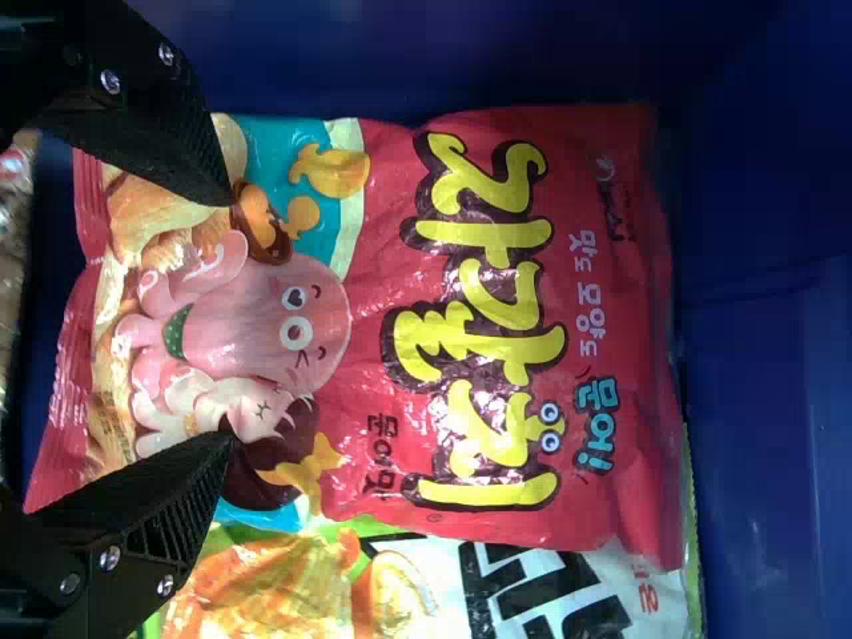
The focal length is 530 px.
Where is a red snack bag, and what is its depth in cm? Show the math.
Position in the image: (447, 373)
Edge pixels: (94, 357), (668, 334)
Size in the image = √((668 − 94)² + (357 − 334)²) = 574 px
Real size ≈ 20.5 cm
Depth = focal length × real size ÷ size in the image = 530 × 20.5 ÷ 574 = 18.9 cm
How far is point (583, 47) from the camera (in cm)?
18.8
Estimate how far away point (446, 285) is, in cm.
17.9
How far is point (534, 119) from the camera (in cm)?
19.9
